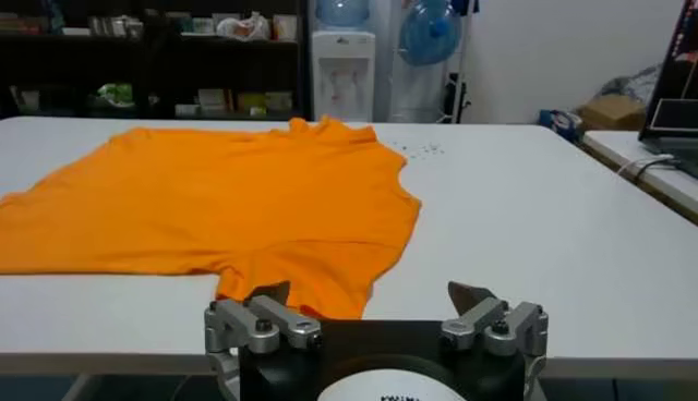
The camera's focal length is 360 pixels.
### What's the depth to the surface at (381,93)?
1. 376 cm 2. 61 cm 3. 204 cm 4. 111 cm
3. 204 cm

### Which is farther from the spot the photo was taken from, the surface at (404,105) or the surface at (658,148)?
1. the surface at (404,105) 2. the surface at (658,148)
1. the surface at (404,105)

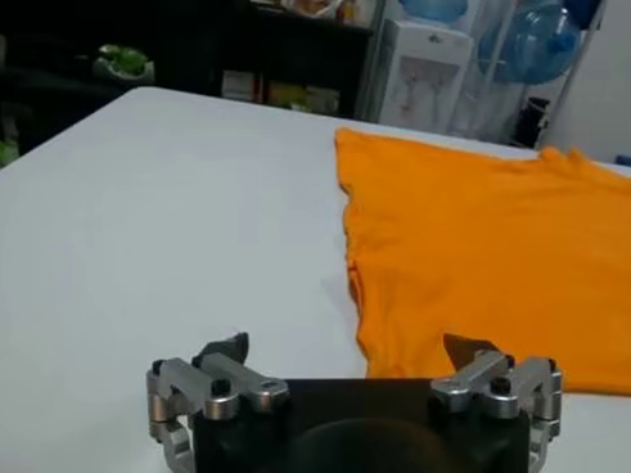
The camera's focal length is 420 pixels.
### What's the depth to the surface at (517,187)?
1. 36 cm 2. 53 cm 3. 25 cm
2. 53 cm

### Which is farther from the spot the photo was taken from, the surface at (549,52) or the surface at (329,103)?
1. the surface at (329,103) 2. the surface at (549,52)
1. the surface at (329,103)

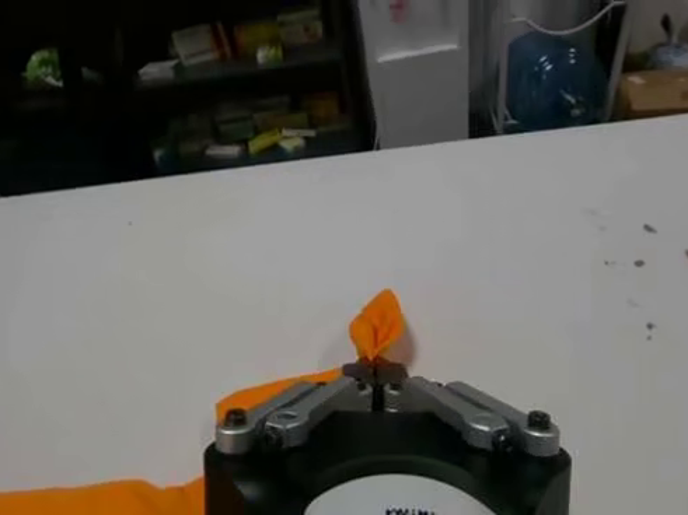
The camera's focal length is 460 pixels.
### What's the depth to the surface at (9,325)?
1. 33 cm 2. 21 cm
1. 33 cm

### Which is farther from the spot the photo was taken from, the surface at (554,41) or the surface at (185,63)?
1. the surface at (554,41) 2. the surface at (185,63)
2. the surface at (185,63)

